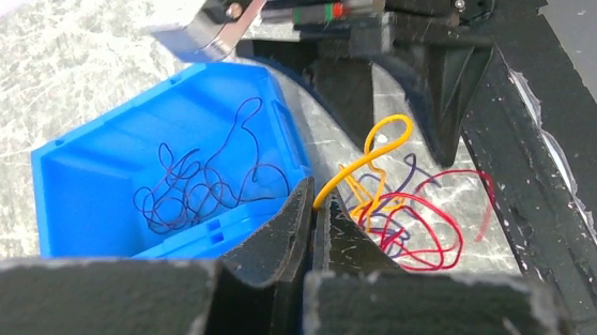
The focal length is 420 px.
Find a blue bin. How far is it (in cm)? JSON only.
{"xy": [214, 126], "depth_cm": 46.1}
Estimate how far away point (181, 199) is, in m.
0.467
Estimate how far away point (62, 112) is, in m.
0.563
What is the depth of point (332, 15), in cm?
19.0
